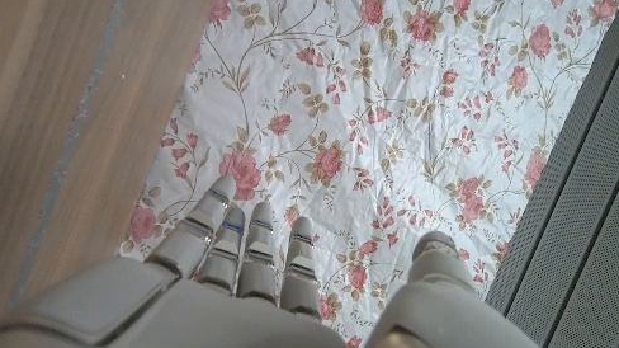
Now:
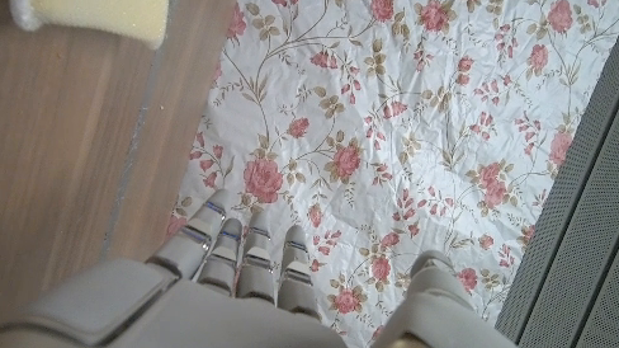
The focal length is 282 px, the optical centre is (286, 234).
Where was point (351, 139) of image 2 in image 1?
[334, 140]
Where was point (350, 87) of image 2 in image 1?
[336, 87]
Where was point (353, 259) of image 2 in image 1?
[330, 265]
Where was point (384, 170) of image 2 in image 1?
[366, 176]
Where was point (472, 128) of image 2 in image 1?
[454, 142]
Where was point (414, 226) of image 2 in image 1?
[393, 235]
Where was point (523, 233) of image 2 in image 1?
[497, 249]
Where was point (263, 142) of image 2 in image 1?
[242, 135]
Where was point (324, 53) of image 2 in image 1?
[310, 50]
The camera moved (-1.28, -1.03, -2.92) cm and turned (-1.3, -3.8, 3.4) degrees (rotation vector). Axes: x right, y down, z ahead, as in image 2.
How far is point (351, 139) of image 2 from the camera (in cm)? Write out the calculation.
Match in image 1: (334, 140)
Lens distortion: small, but non-square pixels can throw off triangulation
Depth by eye: about 58.6 cm
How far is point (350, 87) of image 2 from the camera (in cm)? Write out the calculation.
Match in image 1: (336, 87)
Lens distortion: small, but non-square pixels can throw off triangulation
Depth by eye: about 57.1 cm
